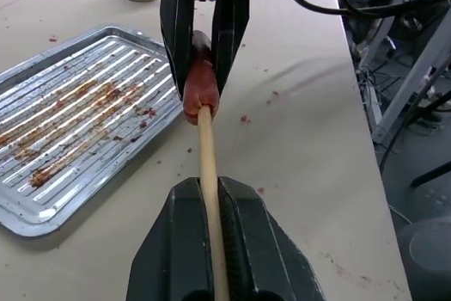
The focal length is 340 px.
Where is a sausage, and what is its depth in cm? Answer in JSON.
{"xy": [199, 87], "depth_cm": 13.4}
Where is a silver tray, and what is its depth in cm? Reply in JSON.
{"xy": [26, 144], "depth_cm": 22.9}
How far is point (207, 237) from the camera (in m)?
0.069
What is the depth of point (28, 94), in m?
0.269
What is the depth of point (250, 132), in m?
0.268
